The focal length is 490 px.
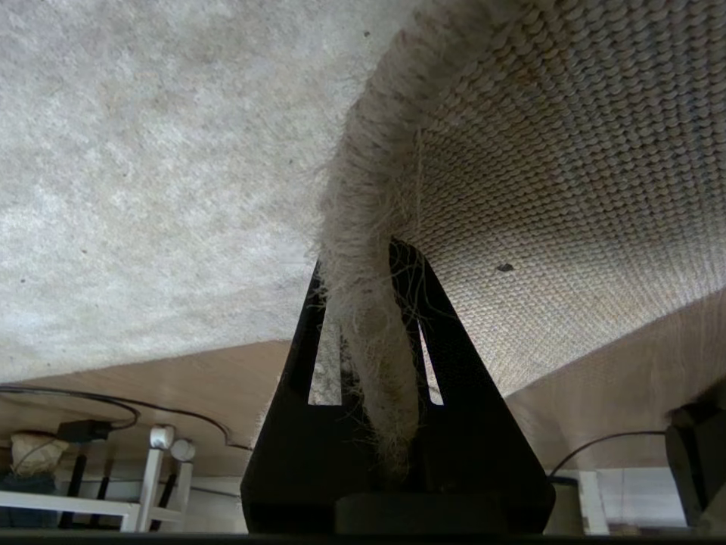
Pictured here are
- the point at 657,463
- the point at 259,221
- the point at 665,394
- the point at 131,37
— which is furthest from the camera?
the point at 657,463

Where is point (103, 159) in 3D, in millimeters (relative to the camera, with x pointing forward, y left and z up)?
(289, 159, 69)

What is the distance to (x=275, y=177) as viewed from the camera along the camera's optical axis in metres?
0.306

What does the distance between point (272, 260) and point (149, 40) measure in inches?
7.73

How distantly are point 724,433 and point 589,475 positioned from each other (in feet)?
2.480

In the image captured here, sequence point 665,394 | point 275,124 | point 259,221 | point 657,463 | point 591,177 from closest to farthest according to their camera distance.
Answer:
point 591,177
point 275,124
point 259,221
point 665,394
point 657,463

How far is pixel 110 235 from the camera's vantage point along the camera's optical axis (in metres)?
0.362

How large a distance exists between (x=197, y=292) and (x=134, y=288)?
0.059 m

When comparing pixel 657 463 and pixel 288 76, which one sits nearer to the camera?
pixel 288 76

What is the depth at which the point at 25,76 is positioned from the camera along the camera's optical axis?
0.237m

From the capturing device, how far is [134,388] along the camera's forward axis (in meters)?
0.756

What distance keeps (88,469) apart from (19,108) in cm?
162.6

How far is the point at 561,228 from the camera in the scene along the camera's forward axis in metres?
0.169

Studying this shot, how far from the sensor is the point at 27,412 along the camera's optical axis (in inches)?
36.92

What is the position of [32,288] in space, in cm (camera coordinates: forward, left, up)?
(44.2, 31.4, -1.5)

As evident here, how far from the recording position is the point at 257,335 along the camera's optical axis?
1.738ft

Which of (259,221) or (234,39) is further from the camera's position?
(259,221)

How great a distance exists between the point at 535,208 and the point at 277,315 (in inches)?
13.98

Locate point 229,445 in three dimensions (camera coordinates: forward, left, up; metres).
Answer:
(1.132, 0.317, -0.409)

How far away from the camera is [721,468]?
0.616 meters

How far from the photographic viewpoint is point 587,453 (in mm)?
1074

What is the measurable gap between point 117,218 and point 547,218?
29.7 cm

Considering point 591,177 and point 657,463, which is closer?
point 591,177
